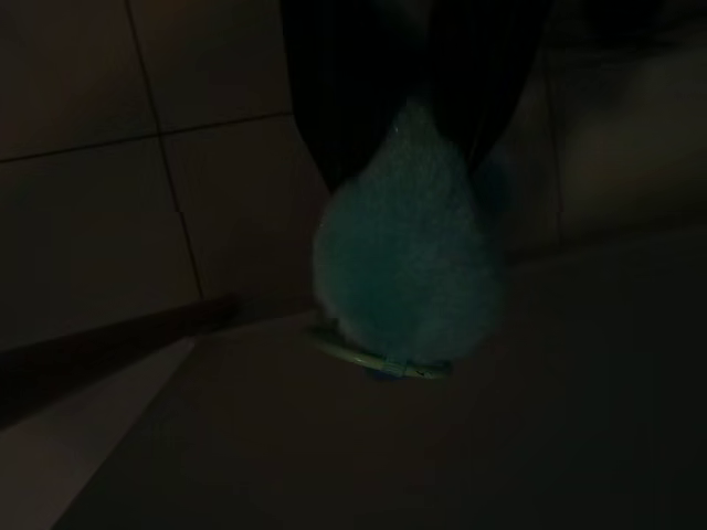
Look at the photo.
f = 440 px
Tell me the distance from the camera to the fluffy teal pom-pom fob located at (410, 265). (Unit: inches)
=> 3.1
How far away does pixel (387, 363) sit from the point where this was shot in inches?
=> 3.4
Find the distance between pixel (375, 171) and the camera. (Unit: inches)
=> 3.0
